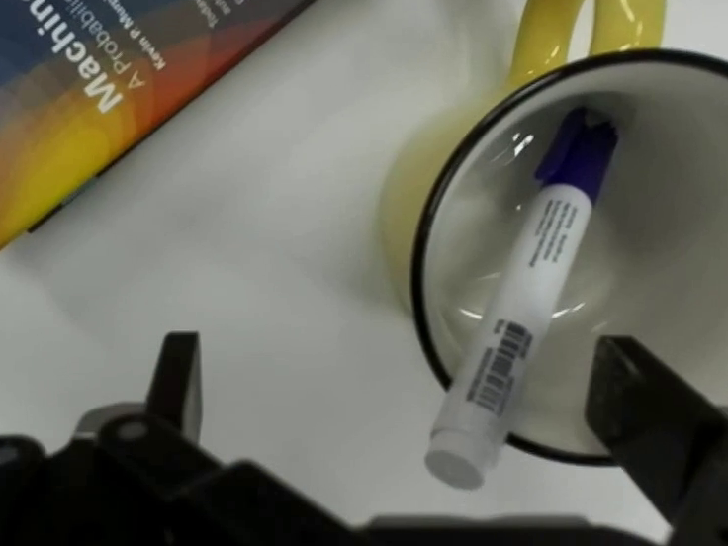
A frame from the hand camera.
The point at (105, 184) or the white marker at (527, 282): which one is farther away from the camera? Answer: The point at (105, 184)
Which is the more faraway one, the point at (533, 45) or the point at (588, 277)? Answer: The point at (588, 277)
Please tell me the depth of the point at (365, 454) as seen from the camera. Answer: 10.6 inches
